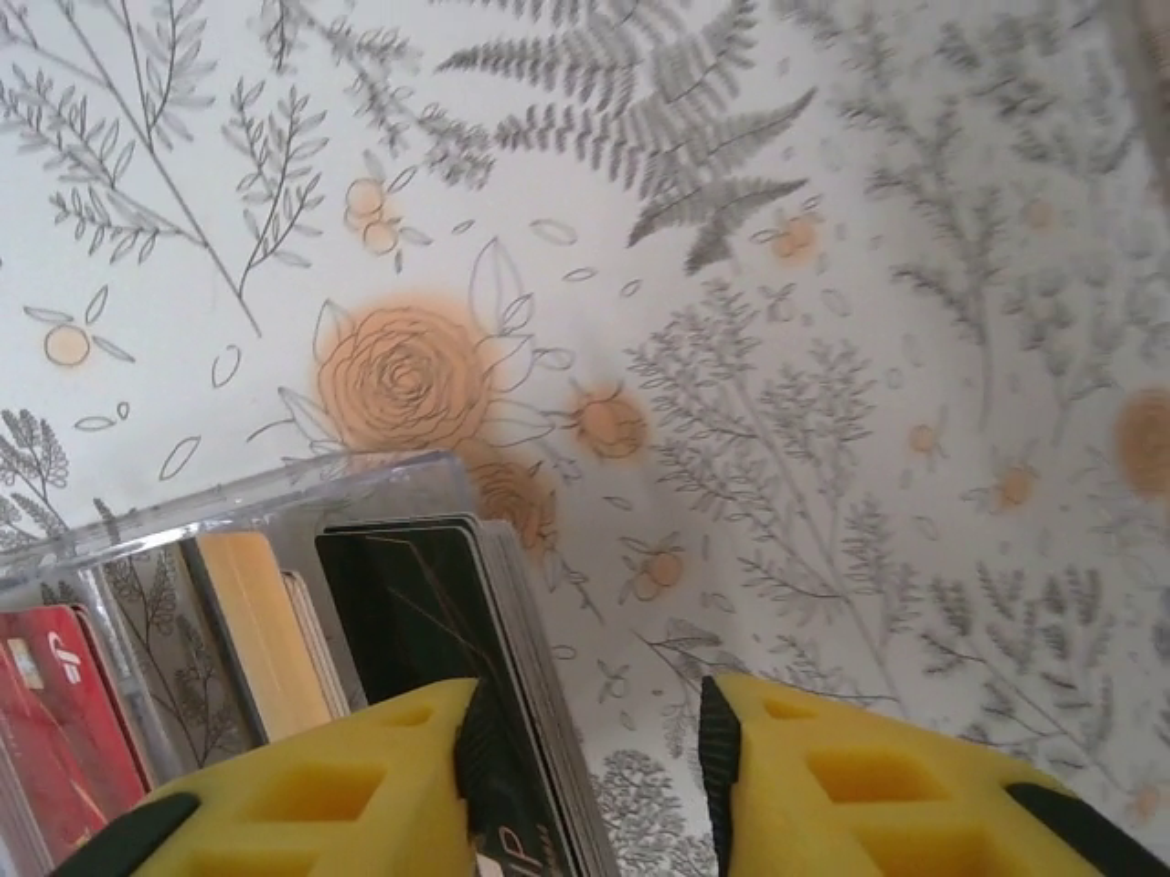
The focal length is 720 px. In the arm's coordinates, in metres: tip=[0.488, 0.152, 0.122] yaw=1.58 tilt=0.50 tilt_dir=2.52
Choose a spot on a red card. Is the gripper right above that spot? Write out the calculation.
Red card: at (63, 735)
Going straight down, the gripper lands at: (542, 639)
Offset right in the image ≈ -0.083 m
Offset up in the image ≈ -0.018 m
Image right, in the arm's axes = (cos(yaw), sin(yaw)) = (cos(1.58), sin(1.58)) = (-0.009, 1.000)
Image up, in the arm's axes = (-sin(yaw), cos(yaw)) = (-1.000, -0.009)
Move = offset right × image right + offset up × image up = -0.083 × (-0.009, 1.000) + (-0.018) × (-1.000, -0.009) = (0.019, -0.083) m
Goal = tip + move = (0.488, 0.152) + (0.019, -0.083) = (0.507, 0.069) m
Length of the move = √(0.019² + (-0.083)²) = 0.085 m
Lined up (within 0.02 m)? 0.085 ≥ 0.02, so no
